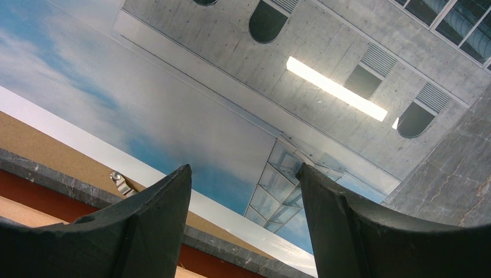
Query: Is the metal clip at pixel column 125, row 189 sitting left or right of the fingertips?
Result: left
